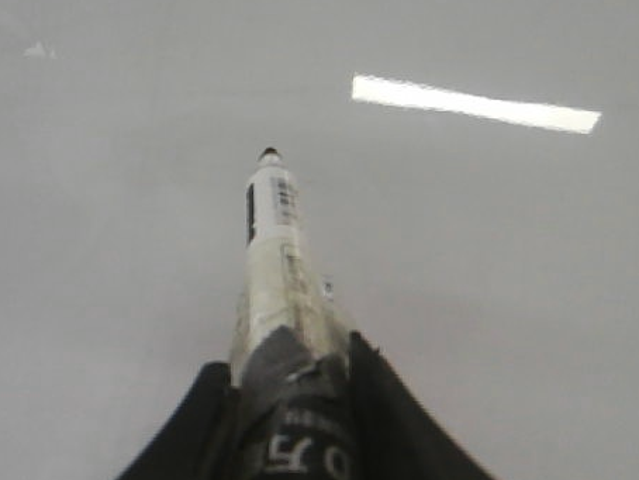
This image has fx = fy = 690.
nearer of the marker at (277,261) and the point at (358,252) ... the marker at (277,261)
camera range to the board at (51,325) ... 311 millimetres
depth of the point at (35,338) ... 312 millimetres
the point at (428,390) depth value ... 294 millimetres
